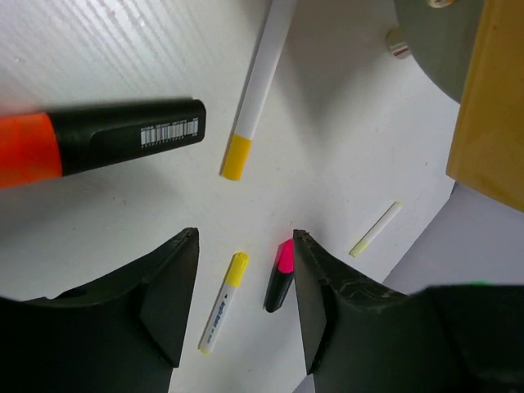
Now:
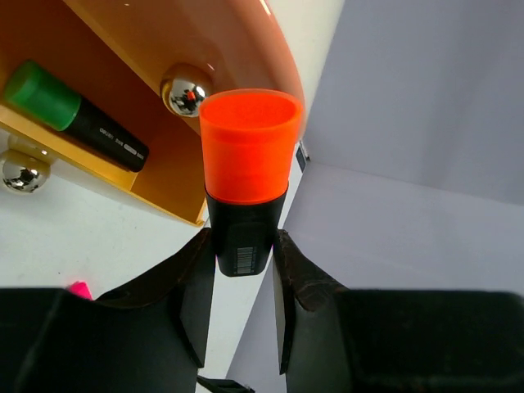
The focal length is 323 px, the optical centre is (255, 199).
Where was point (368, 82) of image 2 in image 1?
out of view
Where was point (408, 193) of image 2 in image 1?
out of view
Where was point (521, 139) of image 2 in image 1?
out of view
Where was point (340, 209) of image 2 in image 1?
[482, 250]
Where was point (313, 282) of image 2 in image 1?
on the gripper
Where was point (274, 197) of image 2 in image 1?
moved
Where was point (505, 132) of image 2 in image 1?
out of view
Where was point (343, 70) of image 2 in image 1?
out of view
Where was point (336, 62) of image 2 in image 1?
out of view
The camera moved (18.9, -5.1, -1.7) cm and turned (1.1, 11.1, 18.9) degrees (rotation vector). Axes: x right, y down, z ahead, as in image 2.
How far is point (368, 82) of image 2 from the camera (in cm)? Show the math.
Match in image 1: out of view, so can't triangulate
Depth ≈ 64.0 cm
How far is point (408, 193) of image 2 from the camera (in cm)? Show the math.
Match in image 1: out of view, so can't triangulate
Depth ≈ 91.3 cm
